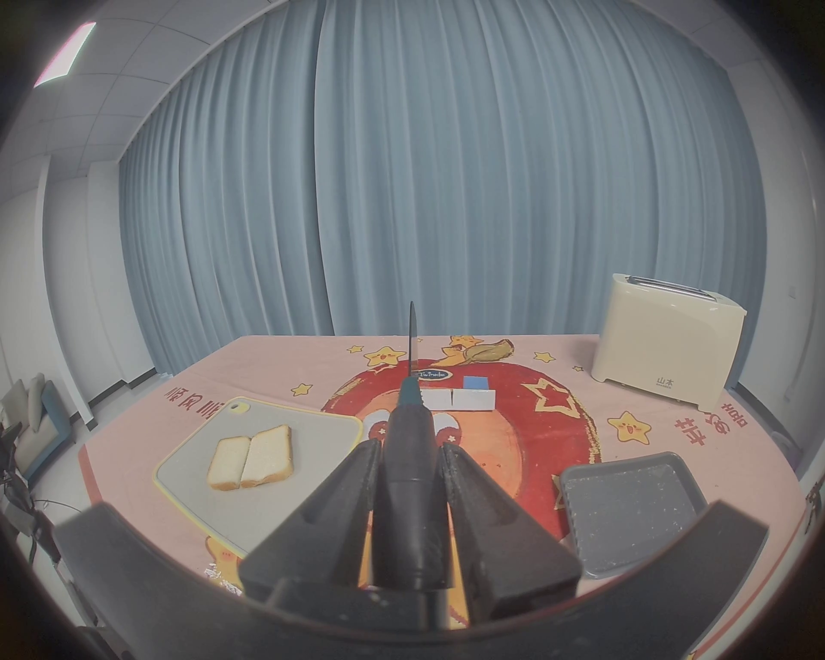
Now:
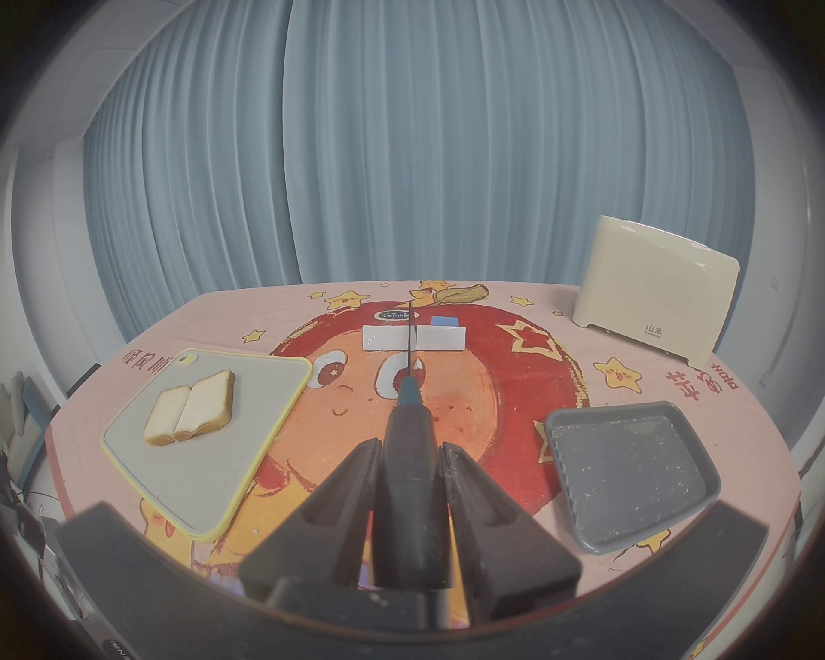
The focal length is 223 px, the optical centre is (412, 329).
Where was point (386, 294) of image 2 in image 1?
[420, 350]
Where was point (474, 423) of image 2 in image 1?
[502, 478]
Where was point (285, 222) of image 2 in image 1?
[318, 269]
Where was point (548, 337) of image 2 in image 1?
[568, 394]
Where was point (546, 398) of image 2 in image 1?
[564, 455]
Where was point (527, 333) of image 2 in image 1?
[549, 392]
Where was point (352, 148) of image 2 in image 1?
[380, 201]
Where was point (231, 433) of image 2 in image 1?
[294, 483]
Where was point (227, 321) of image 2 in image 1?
[272, 371]
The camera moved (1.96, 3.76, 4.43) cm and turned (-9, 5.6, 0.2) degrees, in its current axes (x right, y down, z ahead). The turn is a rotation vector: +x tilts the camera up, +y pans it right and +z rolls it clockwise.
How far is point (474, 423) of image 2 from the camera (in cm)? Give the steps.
Match in image 1: (502, 478)
Lens distortion: too large to triangulate
Depth ~ 16.4 cm
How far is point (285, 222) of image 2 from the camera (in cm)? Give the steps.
Match in image 1: (318, 269)
Lens distortion: too large to triangulate
Depth ~ 83.6 cm
